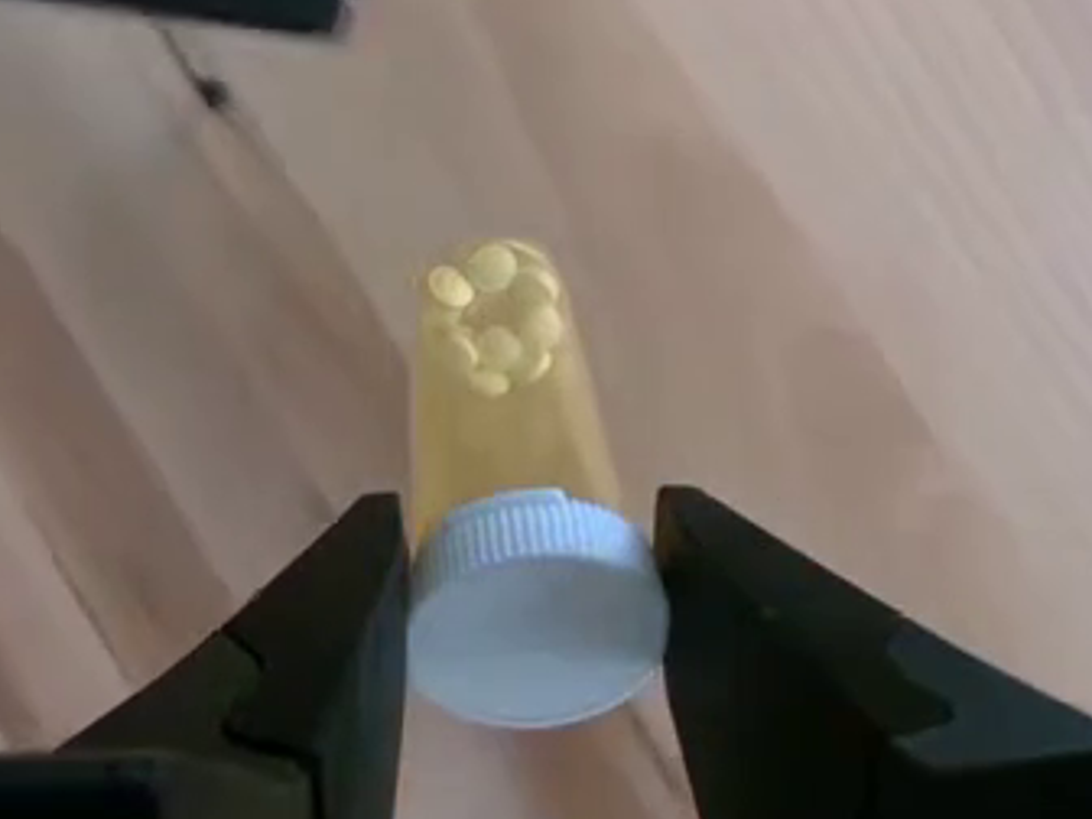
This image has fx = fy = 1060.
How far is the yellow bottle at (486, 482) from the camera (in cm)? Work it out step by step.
Physical span ~ 2.3 cm
Edge pixels: (409, 485), (614, 479)
Apparent span = sqrt((614 - 409)**2 + (485 - 479)**2) = 205 px
Distance from the camera = focal length * physical span / apparent span = 1060 * 2.3 / 205 = 11.9 cm
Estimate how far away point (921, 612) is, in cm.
20.5
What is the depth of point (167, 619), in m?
0.347
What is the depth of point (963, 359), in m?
0.210
